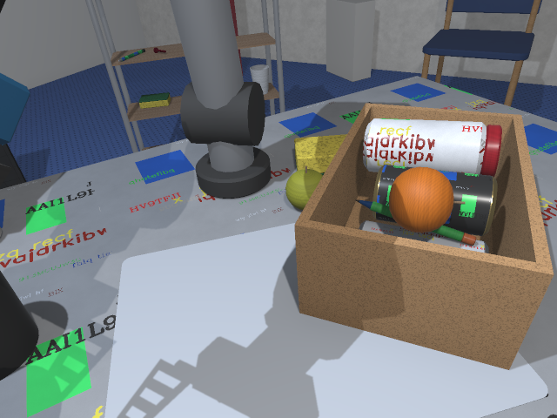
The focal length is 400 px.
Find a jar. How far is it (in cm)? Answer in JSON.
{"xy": [432, 145], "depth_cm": 44.5}
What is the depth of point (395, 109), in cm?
55.4
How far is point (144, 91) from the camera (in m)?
3.035
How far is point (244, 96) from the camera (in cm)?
54.2
